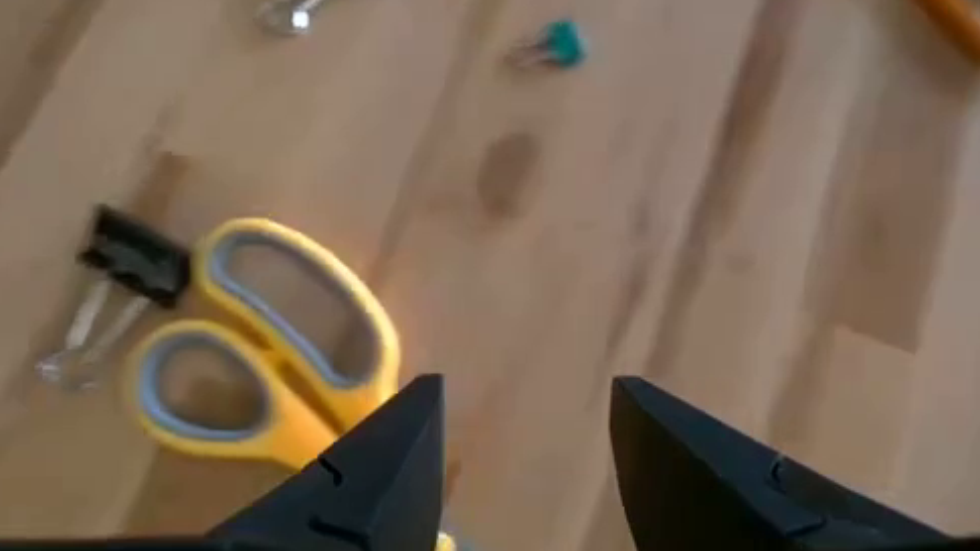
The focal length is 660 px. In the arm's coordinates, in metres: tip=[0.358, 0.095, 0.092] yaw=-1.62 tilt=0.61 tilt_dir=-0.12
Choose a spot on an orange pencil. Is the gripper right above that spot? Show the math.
Orange pencil: pixel (944, 5)
Going straight down, the gripper lands at: (491, 426)
Offset right in the image ~ 0.174 m
Offset up in the image ~ 0.160 m
Image right, in the arm's axes = (cos(yaw), sin(yaw)) = (cos(-1.62), sin(-1.62)) = (-0.049, -0.999)
Image up, in the arm's axes = (-sin(yaw), cos(yaw)) = (0.999, -0.049)
Move = offset right * image right + offset up * image up = 0.174 * (-0.049, -0.999) + 0.160 * (0.999, -0.049) = (0.151, -0.182) m
Target = tip + move = (0.358, 0.095) + (0.151, -0.182) = (0.509, -0.087) m
Length of the move = sqrt(0.151**2 + (-0.182)**2) = 0.236 m
Lined up (within 0.02 m)? 0.236 >= 0.02, so no
